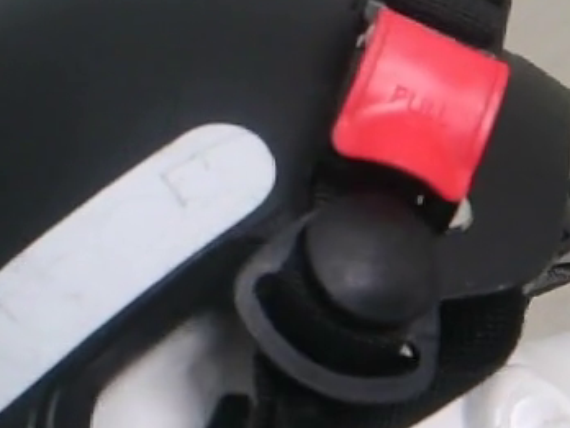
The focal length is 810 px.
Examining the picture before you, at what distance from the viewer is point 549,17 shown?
1.687 ft

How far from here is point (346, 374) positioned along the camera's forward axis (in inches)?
4.27

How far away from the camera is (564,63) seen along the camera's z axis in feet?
1.639

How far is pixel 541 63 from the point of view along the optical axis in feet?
1.685

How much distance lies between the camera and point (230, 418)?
0.332ft
